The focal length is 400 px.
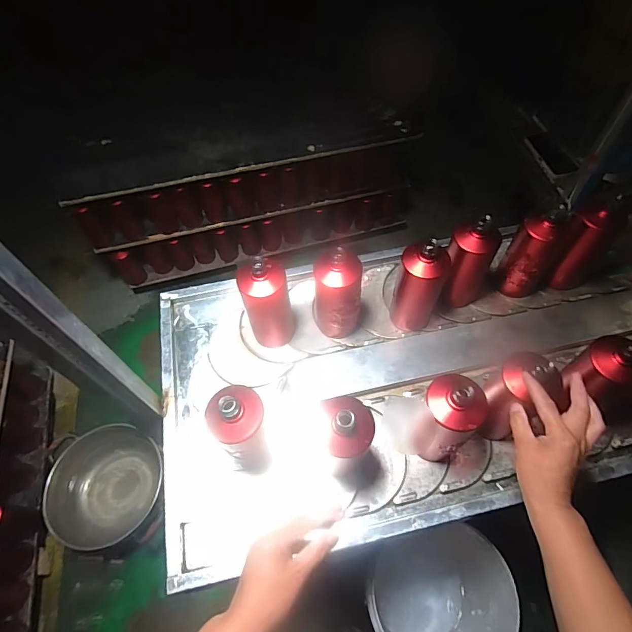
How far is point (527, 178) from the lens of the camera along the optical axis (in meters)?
1.14

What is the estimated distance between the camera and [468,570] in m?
1.11

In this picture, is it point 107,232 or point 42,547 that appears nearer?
point 42,547

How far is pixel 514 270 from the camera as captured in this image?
2.583 feet

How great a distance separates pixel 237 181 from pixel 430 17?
0.78m

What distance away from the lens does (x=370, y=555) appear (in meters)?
1.15

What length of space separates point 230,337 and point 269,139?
0.90m

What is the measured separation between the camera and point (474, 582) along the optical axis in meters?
1.10

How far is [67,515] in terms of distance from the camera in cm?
115.1

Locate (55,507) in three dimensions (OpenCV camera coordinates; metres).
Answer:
(-0.736, 0.540, 1.133)

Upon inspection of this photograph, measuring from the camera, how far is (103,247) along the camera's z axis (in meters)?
1.43

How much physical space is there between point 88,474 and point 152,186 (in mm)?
910

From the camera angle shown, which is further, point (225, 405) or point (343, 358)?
point (343, 358)

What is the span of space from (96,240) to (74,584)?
3.530 feet

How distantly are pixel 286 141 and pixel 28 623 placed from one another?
5.207 feet

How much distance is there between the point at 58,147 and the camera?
1.30 metres

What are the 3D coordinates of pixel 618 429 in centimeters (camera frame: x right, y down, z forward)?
(51.3, 19.3, 68.2)

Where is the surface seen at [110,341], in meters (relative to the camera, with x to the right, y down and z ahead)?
(-0.804, 0.100, 1.570)

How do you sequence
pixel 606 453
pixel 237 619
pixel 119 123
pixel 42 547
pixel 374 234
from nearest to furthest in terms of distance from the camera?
pixel 237 619 → pixel 606 453 → pixel 42 547 → pixel 119 123 → pixel 374 234

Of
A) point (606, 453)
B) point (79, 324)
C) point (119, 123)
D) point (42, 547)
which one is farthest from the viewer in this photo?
point (119, 123)

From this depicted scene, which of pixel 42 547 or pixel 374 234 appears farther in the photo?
pixel 374 234

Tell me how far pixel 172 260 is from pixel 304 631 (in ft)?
4.28

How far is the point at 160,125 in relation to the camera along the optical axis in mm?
1458
